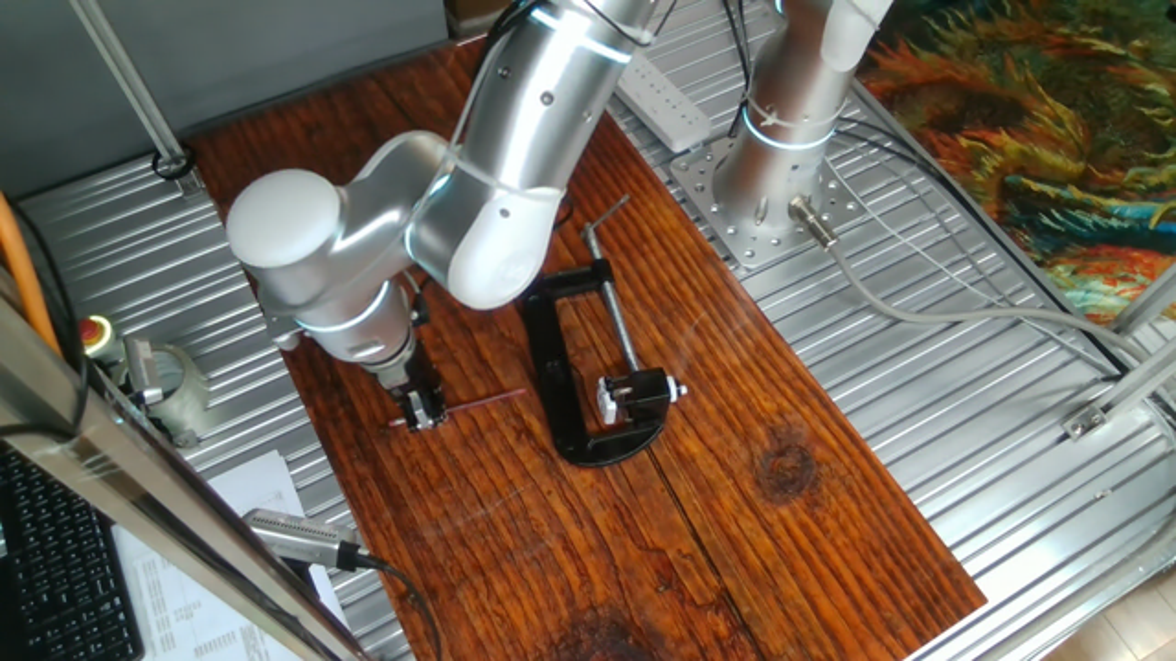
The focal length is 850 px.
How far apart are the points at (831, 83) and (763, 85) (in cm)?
8.4
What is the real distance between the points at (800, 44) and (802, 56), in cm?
1.4
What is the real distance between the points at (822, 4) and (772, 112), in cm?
17.8
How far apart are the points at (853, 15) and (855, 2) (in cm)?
1.6
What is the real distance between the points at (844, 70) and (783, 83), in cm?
7.1
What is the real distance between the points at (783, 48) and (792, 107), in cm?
7.8
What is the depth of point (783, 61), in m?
1.01
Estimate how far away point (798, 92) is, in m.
1.03
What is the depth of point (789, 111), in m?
1.06
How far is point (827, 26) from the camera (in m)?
0.93
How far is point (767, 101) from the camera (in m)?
1.07
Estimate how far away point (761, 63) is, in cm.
105.2
